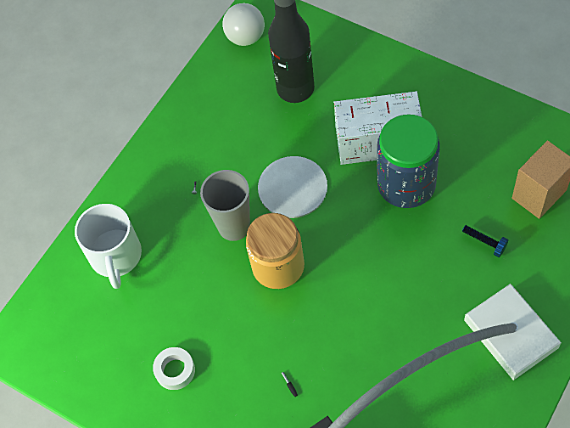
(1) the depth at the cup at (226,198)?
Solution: The depth is 1.49 m.
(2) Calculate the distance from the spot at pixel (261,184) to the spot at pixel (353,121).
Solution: Just about 0.17 m.
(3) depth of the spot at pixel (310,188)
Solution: It's roughly 1.53 m from the lens.
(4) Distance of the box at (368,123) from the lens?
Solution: Depth: 1.49 m.
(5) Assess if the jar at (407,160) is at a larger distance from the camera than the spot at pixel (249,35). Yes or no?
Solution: No.
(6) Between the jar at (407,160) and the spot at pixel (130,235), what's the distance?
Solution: Best guess: 0.40 m.
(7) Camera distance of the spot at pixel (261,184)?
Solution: 1.54 m or so.
